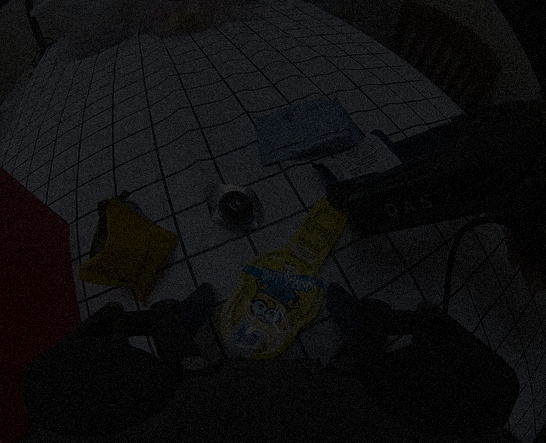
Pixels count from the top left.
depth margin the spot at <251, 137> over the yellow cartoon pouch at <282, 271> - 6.0 cm
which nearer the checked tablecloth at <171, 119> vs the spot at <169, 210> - the spot at <169, 210>
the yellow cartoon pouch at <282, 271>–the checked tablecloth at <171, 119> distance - 19.1 cm
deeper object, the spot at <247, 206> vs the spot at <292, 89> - the spot at <292, 89>
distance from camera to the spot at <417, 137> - 17.5 cm
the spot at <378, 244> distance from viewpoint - 17.6 cm
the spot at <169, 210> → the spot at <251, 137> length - 9.5 cm
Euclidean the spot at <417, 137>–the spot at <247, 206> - 14.9 cm
